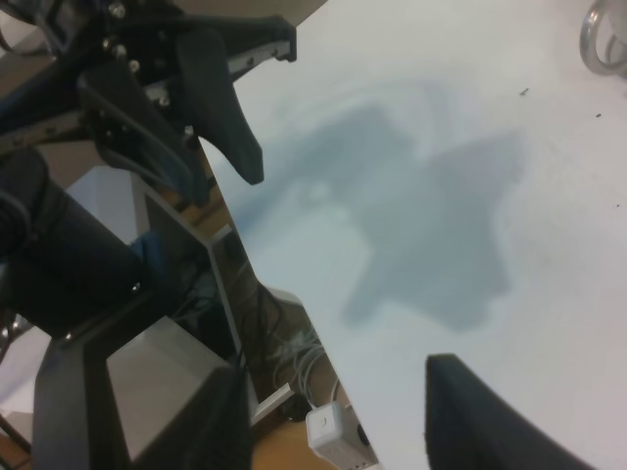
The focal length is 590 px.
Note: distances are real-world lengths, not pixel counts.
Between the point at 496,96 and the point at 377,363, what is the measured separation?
240 mm

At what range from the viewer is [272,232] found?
502 millimetres

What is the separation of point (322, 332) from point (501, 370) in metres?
0.13

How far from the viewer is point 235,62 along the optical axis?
1.231 ft

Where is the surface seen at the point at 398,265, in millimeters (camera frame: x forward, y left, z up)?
(403, -59, -18)

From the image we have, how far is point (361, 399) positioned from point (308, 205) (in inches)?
7.89

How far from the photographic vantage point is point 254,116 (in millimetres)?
660

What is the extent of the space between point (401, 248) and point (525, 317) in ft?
0.35

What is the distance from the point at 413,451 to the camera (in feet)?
1.01

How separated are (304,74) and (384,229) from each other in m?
0.29

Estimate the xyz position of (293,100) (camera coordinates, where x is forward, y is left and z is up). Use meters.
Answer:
(0.637, 0.020, 0.149)

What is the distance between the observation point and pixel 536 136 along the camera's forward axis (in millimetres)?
415

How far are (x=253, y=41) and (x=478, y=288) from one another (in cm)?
20.8

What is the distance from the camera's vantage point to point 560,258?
341mm

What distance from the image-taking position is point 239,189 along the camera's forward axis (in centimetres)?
57.8

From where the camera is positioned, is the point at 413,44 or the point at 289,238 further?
the point at 413,44

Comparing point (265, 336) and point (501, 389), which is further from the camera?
point (265, 336)

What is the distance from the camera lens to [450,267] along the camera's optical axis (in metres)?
0.38

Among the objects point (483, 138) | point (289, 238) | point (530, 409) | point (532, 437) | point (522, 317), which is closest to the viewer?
point (532, 437)

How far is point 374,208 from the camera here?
1.492 feet

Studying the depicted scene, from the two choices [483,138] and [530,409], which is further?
[483,138]

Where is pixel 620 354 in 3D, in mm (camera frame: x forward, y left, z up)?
(288, -149, -56)

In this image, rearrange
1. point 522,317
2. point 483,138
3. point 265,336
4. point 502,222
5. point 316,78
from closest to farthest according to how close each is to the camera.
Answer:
1. point 522,317
2. point 502,222
3. point 483,138
4. point 316,78
5. point 265,336
